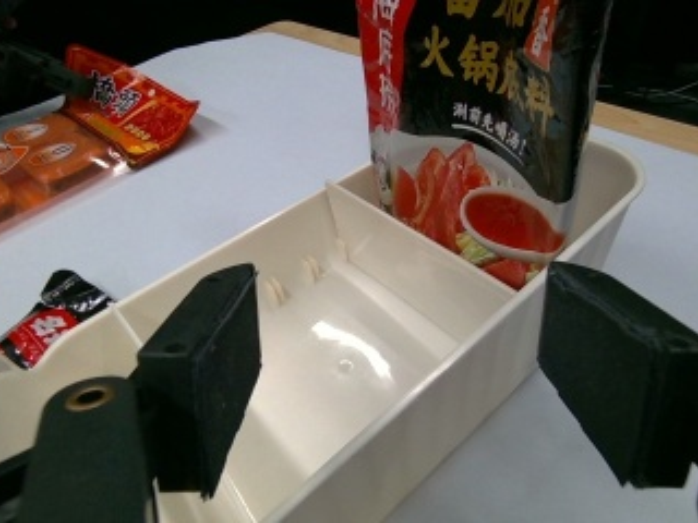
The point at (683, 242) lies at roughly 0.271 m from the camera.
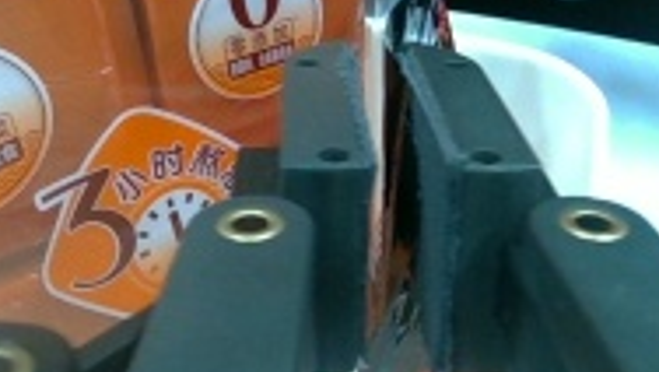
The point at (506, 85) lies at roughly 0.227 m from the camera.
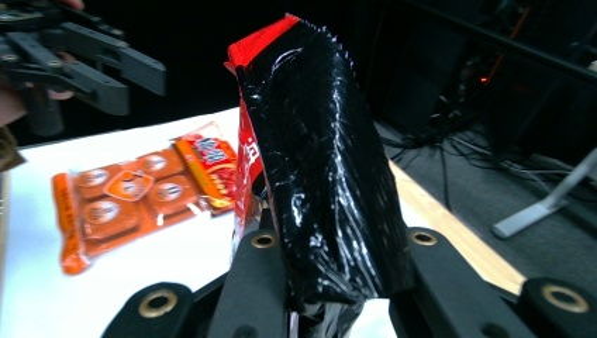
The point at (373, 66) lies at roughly 1.526 m from the camera.
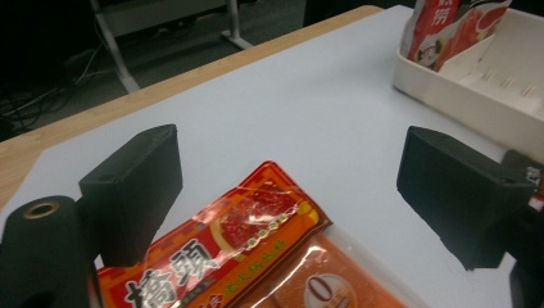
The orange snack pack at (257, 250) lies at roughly 0.227 m from the camera.
